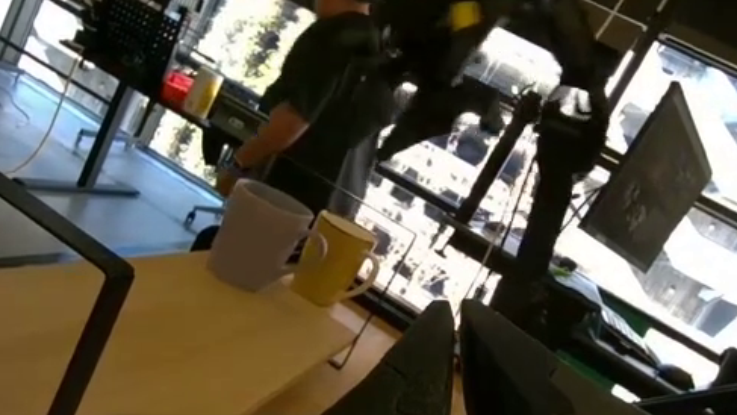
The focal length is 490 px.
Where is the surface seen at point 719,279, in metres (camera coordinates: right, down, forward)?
(2.224, 0.452, 2.898)

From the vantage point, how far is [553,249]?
685 mm

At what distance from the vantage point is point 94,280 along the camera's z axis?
40.9cm

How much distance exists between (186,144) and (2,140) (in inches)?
41.12

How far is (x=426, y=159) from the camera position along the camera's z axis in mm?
3285

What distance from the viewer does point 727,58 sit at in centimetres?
263.7

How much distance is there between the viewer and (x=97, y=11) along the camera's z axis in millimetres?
2168

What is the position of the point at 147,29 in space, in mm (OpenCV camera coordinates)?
(-905, -731, 2121)

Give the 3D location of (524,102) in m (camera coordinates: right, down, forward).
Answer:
(0.378, -0.254, 1.171)

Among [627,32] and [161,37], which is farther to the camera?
[627,32]

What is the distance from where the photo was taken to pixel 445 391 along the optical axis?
0.212ft

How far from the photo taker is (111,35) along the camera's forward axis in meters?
2.163

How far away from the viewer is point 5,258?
1.962 m

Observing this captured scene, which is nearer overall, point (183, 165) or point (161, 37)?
point (161, 37)

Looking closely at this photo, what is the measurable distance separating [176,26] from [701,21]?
9.018 ft

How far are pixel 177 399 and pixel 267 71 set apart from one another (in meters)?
3.460

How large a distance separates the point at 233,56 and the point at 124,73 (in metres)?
1.544

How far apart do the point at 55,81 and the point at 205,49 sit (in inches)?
40.46

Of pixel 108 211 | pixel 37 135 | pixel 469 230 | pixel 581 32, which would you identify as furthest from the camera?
pixel 37 135

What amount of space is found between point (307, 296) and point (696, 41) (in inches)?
117.51

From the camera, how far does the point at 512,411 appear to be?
65 millimetres

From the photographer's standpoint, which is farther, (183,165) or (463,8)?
(183,165)

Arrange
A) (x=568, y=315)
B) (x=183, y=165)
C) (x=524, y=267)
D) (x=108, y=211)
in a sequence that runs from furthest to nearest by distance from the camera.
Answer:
1. (x=183, y=165)
2. (x=108, y=211)
3. (x=568, y=315)
4. (x=524, y=267)
